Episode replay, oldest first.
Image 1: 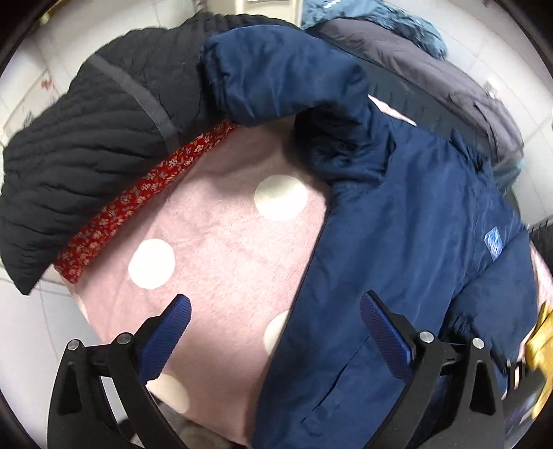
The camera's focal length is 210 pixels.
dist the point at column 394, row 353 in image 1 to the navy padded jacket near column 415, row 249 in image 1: 20.7 centimetres.
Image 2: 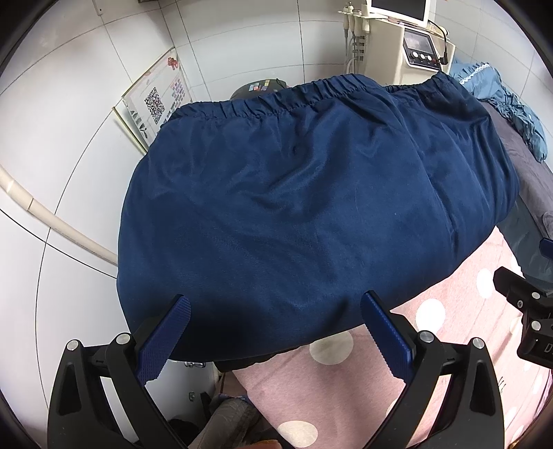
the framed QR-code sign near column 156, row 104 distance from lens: 65.3 centimetres.
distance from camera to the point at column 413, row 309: 31.4 centimetres.
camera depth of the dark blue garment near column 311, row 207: 15.6 centimetres.
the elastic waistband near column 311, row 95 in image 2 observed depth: 19.4 centimetres.
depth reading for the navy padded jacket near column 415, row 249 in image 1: 22.9 centimetres.
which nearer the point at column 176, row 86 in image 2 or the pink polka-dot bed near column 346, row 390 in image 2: The pink polka-dot bed near column 346, row 390 in image 2.
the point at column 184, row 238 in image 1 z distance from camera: 26.1 centimetres.
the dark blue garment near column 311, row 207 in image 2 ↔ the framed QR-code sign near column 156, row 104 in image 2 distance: 87.8 centimetres.
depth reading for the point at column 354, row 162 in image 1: 25.7 centimetres.
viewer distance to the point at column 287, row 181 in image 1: 28.9 centimetres.
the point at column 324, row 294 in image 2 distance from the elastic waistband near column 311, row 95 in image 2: 20.0 centimetres.
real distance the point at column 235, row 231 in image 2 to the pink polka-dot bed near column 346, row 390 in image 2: 33.2 centimetres.
